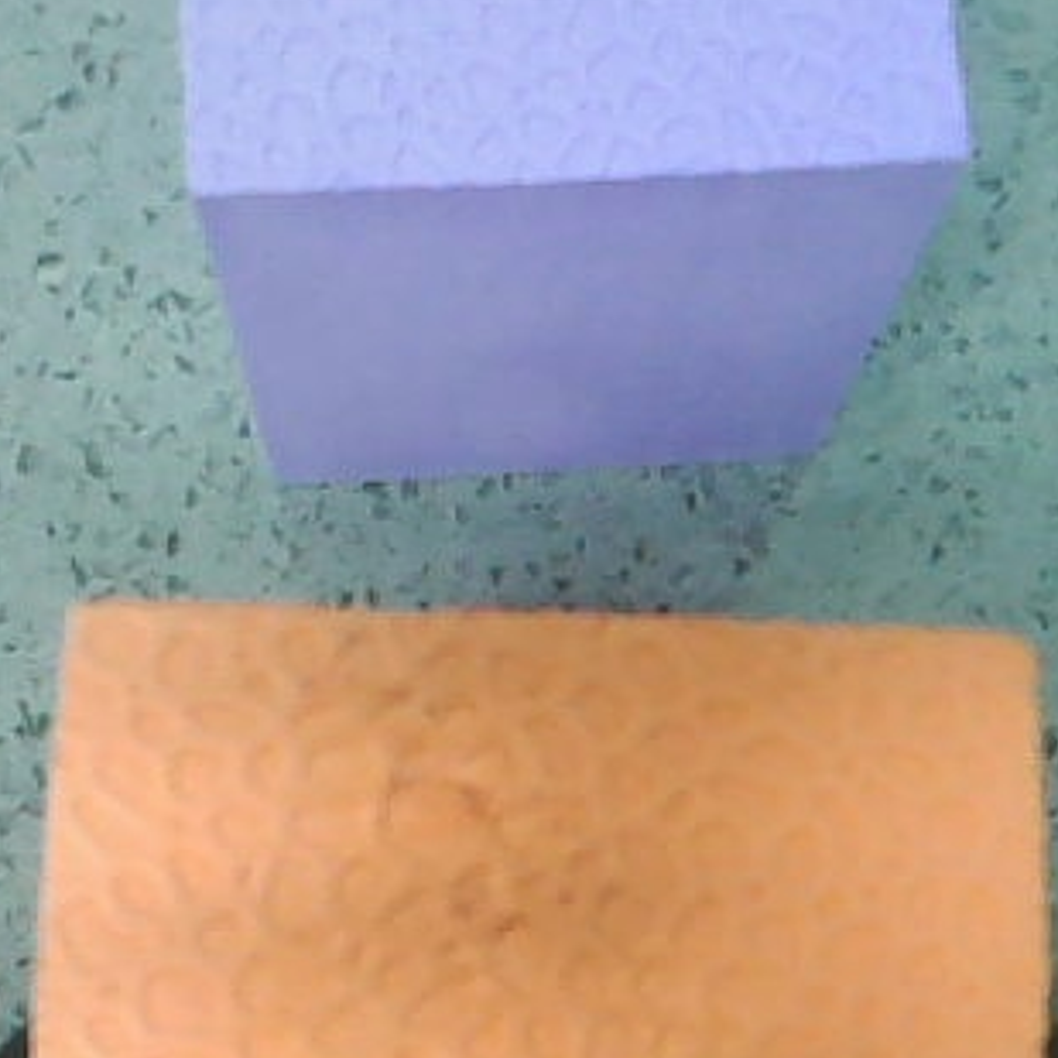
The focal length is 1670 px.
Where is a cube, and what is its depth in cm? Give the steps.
Position in the image: (542, 220)
Edges: (207, 225), (933, 225)
Span in pixels = 933 − 207 = 726 px
Real span ≈ 5.9 cm
Distance from the camera = focal length × real span ÷ span in pixels = 1670 × 5.9 ÷ 726 = 13.6 cm
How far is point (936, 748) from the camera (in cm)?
10.1
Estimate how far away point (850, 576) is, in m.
0.186
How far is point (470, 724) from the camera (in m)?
0.100
